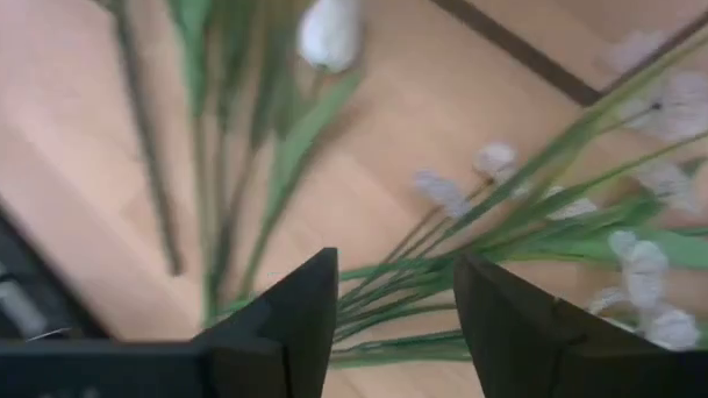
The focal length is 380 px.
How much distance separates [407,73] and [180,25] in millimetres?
143

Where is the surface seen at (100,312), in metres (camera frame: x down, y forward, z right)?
(0.072, 0.242, -0.162)

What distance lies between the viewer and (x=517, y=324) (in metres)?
0.069

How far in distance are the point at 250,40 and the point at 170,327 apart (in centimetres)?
18.1

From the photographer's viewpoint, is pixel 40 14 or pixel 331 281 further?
pixel 40 14

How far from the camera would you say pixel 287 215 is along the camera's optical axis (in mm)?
222

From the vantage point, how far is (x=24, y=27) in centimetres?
26.3

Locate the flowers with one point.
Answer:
[500, 261]

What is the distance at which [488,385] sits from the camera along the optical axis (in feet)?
0.267

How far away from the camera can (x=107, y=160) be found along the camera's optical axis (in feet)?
0.809

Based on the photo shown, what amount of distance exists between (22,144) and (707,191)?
1.352 feet

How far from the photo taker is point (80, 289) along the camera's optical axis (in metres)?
0.245

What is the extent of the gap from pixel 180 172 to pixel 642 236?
0.851 feet

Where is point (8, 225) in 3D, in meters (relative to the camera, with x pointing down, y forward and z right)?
(0.018, 0.258, -0.234)

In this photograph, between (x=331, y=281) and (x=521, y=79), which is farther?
(x=521, y=79)

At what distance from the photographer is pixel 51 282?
0.246 m

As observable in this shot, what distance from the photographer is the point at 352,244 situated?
0.215 meters
